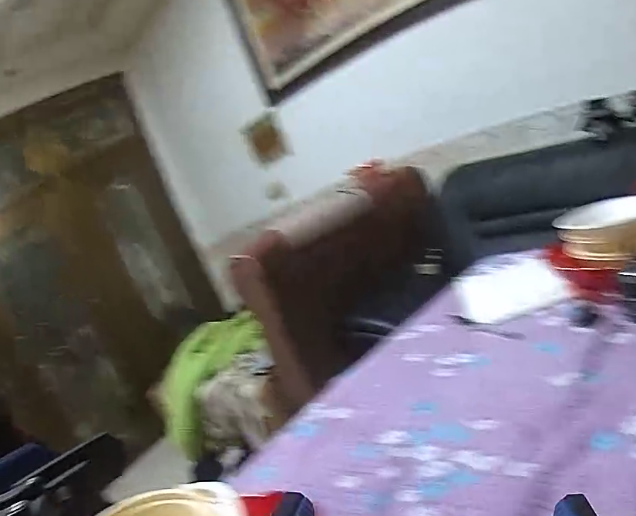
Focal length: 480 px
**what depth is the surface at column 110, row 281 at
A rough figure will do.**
3.20 meters

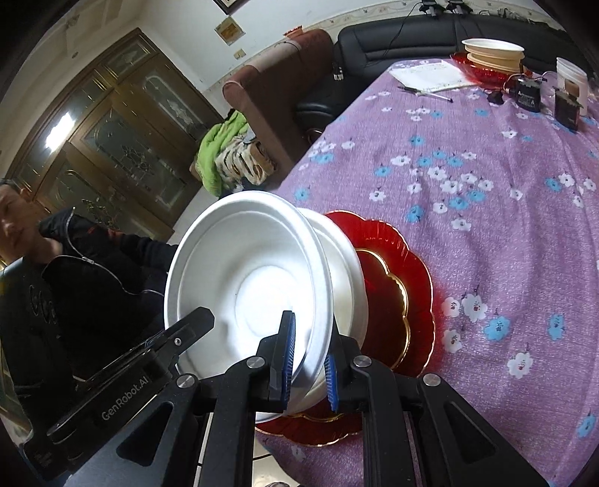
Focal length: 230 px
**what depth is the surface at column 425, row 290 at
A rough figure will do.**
0.14 meters

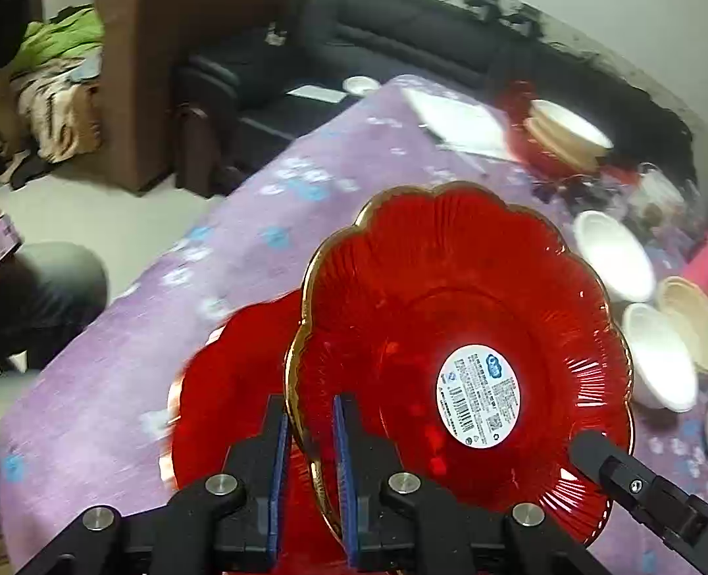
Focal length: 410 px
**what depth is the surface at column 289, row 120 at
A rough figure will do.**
1.22 meters

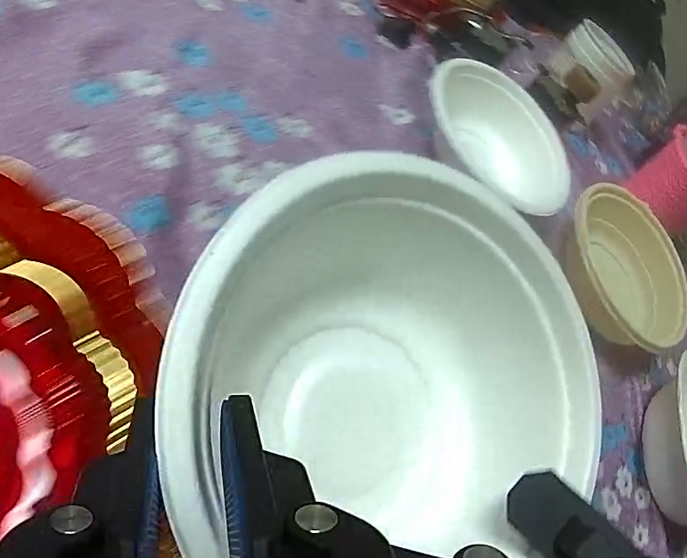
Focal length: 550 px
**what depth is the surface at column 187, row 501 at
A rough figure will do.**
0.09 meters

